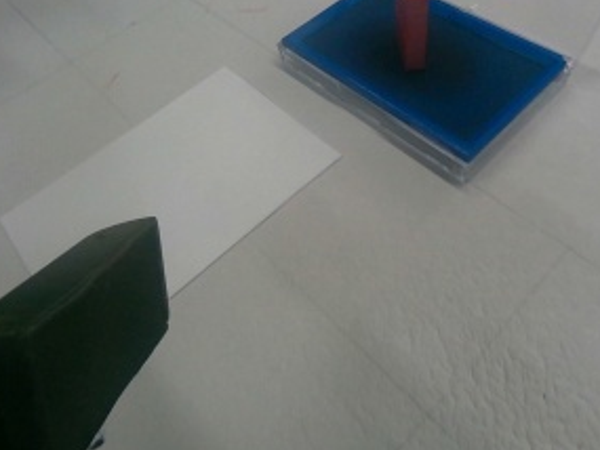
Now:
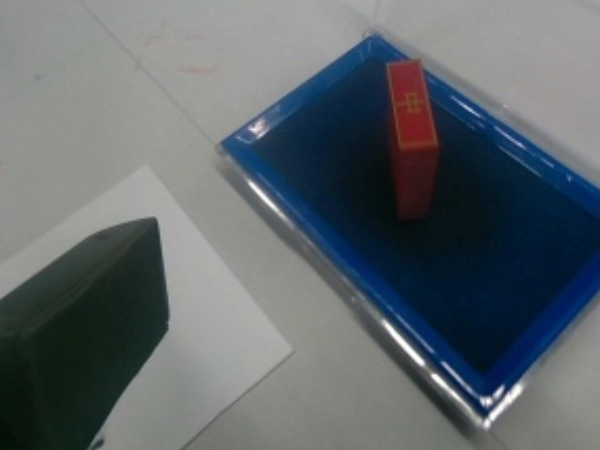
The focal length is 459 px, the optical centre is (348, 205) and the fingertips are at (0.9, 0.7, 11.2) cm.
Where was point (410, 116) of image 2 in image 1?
out of view
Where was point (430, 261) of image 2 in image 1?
[428, 89]
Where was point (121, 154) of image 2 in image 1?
[205, 62]
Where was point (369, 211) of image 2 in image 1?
[386, 67]
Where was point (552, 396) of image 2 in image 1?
[511, 162]
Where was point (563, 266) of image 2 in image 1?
[512, 85]
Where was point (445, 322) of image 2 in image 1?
[440, 119]
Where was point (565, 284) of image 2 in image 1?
[514, 94]
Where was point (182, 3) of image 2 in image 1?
out of view
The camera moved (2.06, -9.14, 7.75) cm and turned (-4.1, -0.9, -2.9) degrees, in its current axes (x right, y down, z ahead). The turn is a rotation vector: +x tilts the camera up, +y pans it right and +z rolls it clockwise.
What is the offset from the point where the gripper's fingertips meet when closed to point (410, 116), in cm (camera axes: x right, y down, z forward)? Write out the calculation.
In image 1: out of view, so can't triangulate
Depth ≈ 12.5 cm
Right of the camera = (x - centre x) · depth / focal length = (410 - 348) · 12.5 / 459 = 1.7 cm
Down from the camera = (y - centre y) · depth / focal length = (116 - 205) · 12.5 / 459 = -2.4 cm
From the fingertips = (right, down, depth) - fingertips = (1.7, -2.4, 12.5) - (0.9, 0.7, 11.2) = (0.8, -3.1, 1.3) cm
Between the fingers? no
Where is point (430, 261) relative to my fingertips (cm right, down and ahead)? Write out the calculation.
In image 1: (428, 89)
Lens distortion: small
Without the rotation = (428, 89) rotated by (4.1, 0.9, 2.9) degrees = (444, 57)
Shift in y = 57 - 261 = -204 px
Pixels from centre = 57 - 205 = -148 px
Depth = (focal length · move down - pixels from centre · move ahead) / shift = (459 · (-9.14) - (-148) · 7.75) / (-204) = (-4195.26 - (-1147)) / (-204) = -3048.26 / (-204) = 14.9 cm
Right of the camera = (x - centre x) · depth / focal length = (430 - 348) · 14.9 / 459 = 2.7 cm
Down from the camera = (y - centre y) · depth / focal length = (261 - 205) · 14.9 / 459 = 1.8 cm
From the fingertips = (right, down, depth) - fingertips = (2.7, 1.8, 14.9) - (0.9, 0.7, 11.2) = (1.8, 1.1, 3.7) cm
Between the fingers? no
